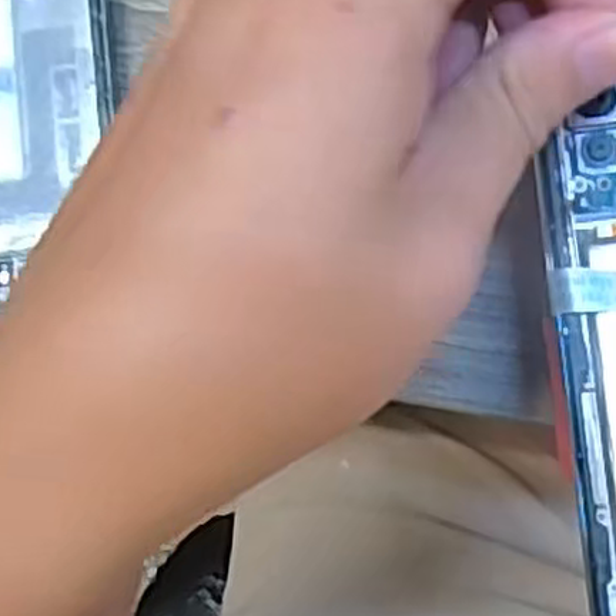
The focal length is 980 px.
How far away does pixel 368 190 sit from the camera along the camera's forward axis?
16.0cm

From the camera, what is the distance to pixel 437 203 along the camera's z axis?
174mm

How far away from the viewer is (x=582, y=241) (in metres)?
0.213

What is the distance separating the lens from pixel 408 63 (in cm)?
15.6

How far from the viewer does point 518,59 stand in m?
0.183

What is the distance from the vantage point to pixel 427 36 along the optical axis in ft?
0.521
